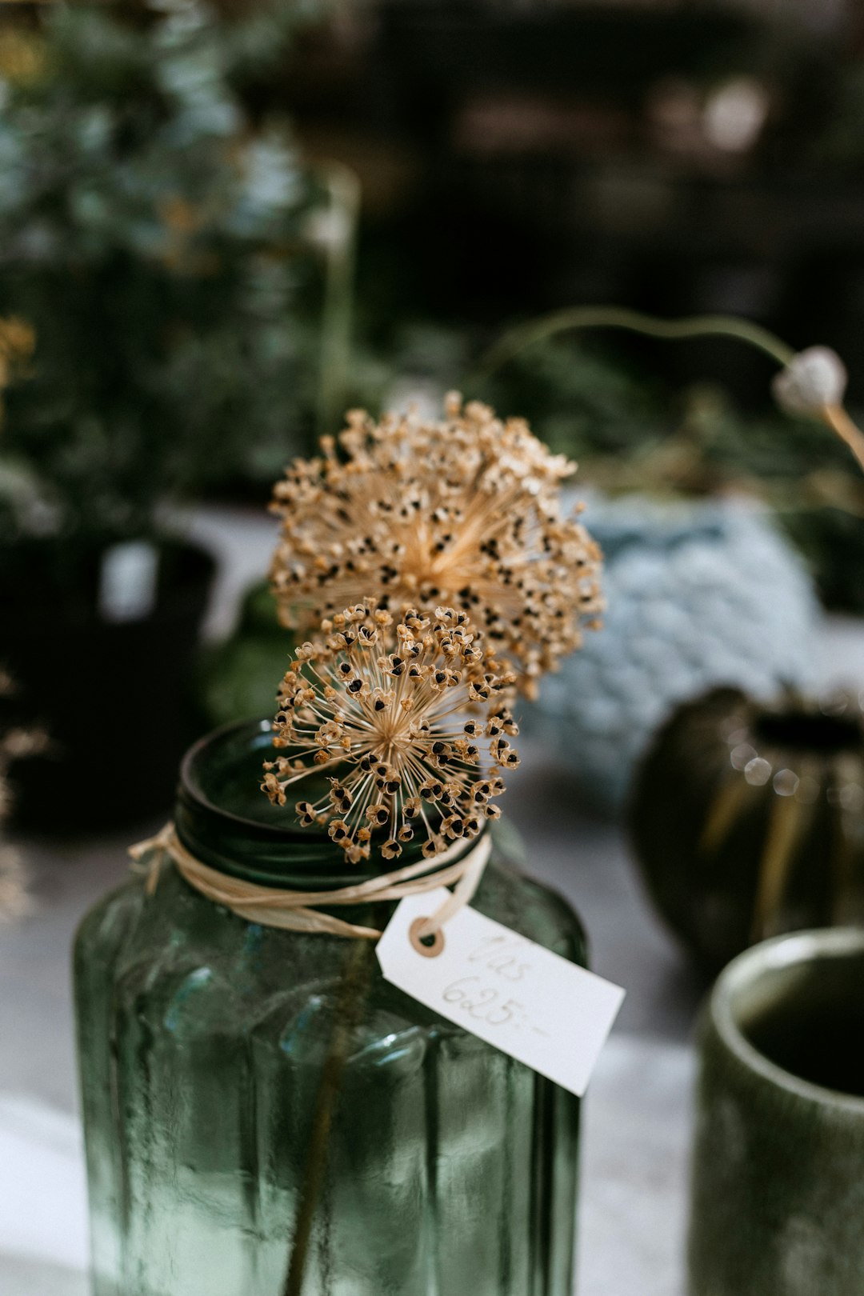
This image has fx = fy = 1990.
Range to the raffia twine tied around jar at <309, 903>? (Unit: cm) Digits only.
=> 55.8
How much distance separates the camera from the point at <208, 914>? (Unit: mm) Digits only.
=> 591
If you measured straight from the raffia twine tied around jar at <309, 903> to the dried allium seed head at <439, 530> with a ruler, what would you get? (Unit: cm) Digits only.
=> 11.7
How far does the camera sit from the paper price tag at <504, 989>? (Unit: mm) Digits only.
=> 572
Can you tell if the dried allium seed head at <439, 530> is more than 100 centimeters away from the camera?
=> Nope.
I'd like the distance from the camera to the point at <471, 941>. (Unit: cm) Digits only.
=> 58.0
